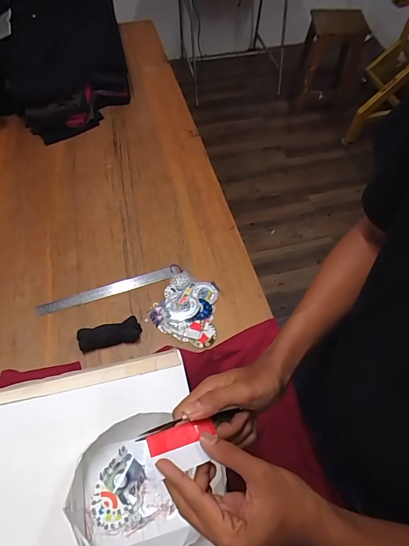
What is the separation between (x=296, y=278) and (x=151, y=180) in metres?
1.007

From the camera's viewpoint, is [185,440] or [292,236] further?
[292,236]

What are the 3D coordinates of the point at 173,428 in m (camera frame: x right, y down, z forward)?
(-0.030, 0.152, 0.350)

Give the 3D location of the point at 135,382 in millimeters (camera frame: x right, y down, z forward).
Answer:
(-109, 174, 565)

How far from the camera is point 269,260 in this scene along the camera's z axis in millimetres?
1854

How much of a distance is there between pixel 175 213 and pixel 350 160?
165.0 centimetres

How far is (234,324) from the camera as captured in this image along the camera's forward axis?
80.2 centimetres

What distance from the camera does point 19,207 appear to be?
3.153 ft

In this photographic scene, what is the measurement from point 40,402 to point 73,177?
0.685m

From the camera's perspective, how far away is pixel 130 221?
37.16 inches

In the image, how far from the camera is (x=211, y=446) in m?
0.342

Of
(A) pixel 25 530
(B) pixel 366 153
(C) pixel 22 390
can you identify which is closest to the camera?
(A) pixel 25 530

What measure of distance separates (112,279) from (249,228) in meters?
1.237

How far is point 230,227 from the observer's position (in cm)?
94.4

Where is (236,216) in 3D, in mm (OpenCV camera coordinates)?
(180, -318, 2001)

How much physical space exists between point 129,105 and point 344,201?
1360 millimetres

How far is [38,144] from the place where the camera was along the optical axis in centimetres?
107.4

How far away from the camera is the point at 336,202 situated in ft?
6.749

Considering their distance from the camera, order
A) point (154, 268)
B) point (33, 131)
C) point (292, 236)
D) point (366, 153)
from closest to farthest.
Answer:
1. point (154, 268)
2. point (33, 131)
3. point (292, 236)
4. point (366, 153)

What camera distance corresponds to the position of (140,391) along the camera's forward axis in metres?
0.562

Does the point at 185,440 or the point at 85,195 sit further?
the point at 85,195

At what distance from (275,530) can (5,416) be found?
421 mm

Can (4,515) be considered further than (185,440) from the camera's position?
Yes
